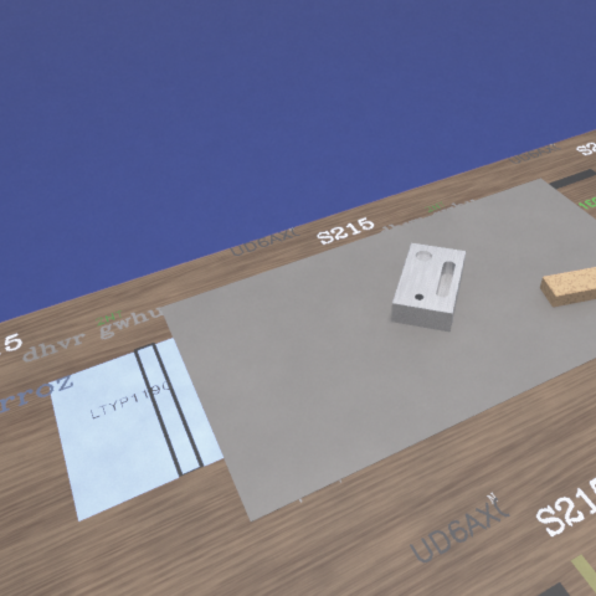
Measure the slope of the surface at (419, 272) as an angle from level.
About 0°

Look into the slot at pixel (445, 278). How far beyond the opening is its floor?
About 16 millimeters

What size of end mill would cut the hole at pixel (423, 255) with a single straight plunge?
About 15 millimeters

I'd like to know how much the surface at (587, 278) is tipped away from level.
About 0°

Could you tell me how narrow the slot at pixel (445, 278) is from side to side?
About 11 millimeters

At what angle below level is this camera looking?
About 44°

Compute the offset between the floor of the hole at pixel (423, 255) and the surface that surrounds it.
About 4 millimeters

